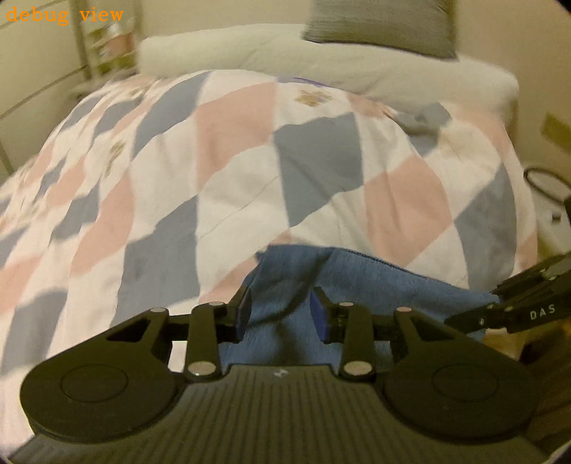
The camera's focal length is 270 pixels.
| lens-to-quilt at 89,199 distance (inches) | 17.0 |
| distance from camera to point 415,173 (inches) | 12.9 |
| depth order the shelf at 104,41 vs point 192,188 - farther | shelf at 104,41 |
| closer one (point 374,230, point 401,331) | point 401,331 |
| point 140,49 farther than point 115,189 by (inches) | 21.8 |
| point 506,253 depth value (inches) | 10.3 |
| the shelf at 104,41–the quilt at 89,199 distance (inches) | 58.3 |
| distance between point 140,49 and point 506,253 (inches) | 59.2 |
